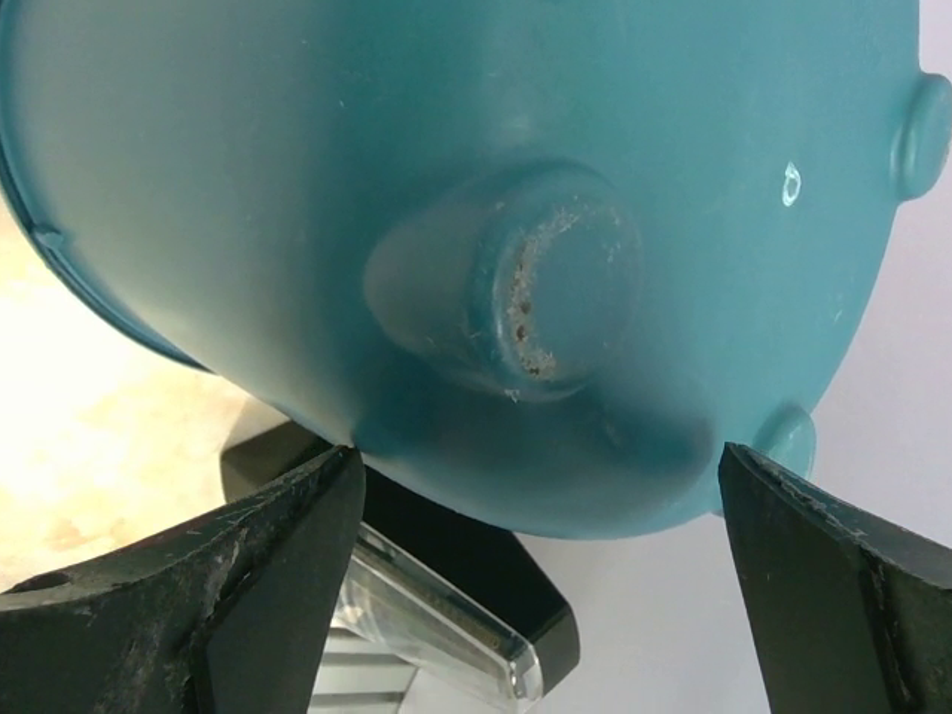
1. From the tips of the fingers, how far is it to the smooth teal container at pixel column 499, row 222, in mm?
The smooth teal container at pixel column 499, row 222 sits 66 mm from the gripper's fingertips.
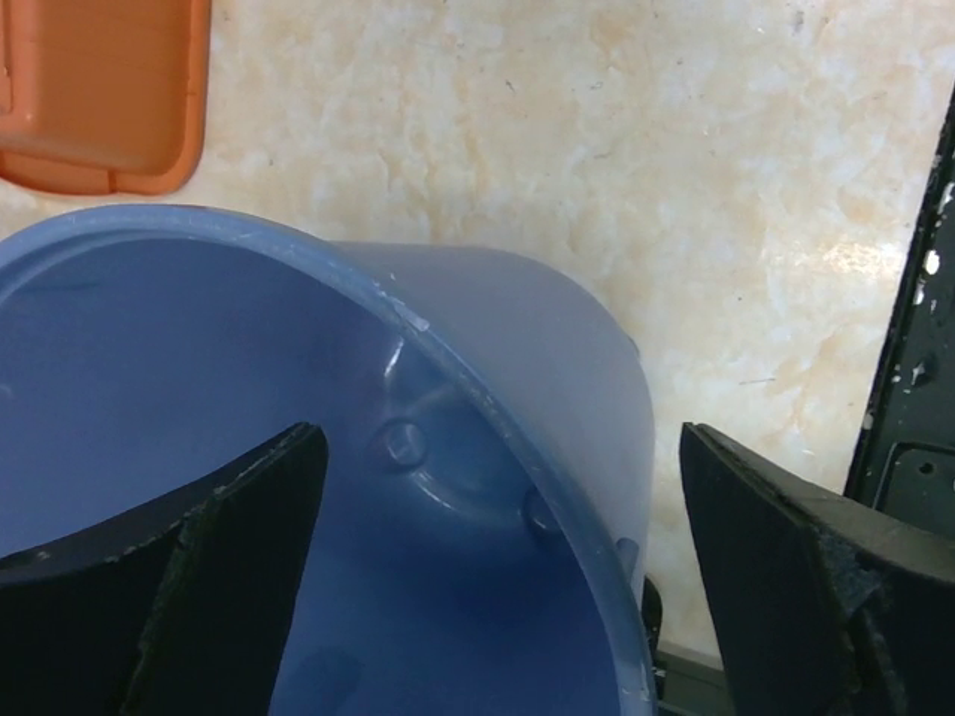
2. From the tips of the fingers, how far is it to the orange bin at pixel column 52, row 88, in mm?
The orange bin at pixel column 52, row 88 sits 393 mm from the gripper's fingertips.
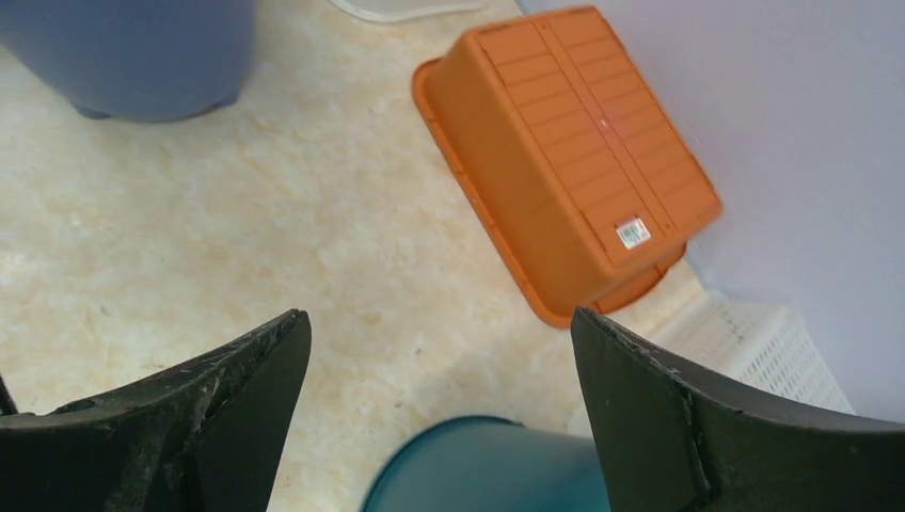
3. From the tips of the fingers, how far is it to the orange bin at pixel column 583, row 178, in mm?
The orange bin at pixel column 583, row 178 sits 382 mm from the gripper's fingertips.
